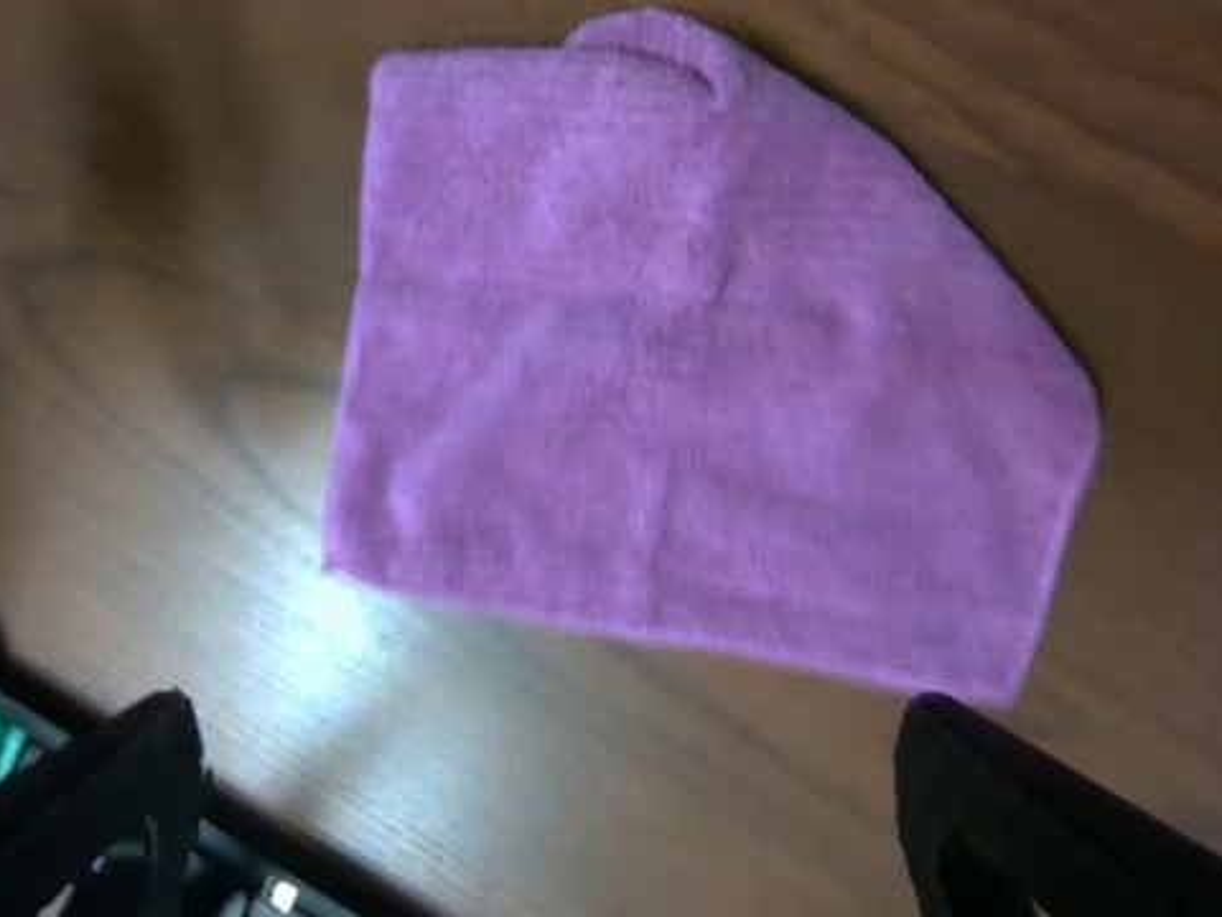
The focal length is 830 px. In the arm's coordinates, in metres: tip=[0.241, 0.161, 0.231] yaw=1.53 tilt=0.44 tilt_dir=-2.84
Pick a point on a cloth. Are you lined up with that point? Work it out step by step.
Cloth: pixel (716, 421)
Where the gripper would land: (634, 532)
Gap right in the image ≈ 0.032 m
Gap up in the image ≈ 0.044 m
Image right, in the arm's axes = (cos(yaw), sin(yaw)) = (cos(1.53), sin(1.53)) = (0.041, 0.999)
Image up, in the arm's axes = (-sin(yaw), cos(yaw)) = (-0.999, 0.041)
Move = gap right * image right + gap up * image up = 0.032 * (0.041, 0.999) + 0.044 * (-0.999, 0.041) = (-0.043, 0.034) m
Goal = tip + move = (0.241, 0.161) + (-0.043, 0.034) = (0.198, 0.195) m
Distance to move = sqrt((-0.043)^2 + 0.034^2) = 0.055 m
Lined up (within 0.02 m)? 0.055 >= 0.02, so no
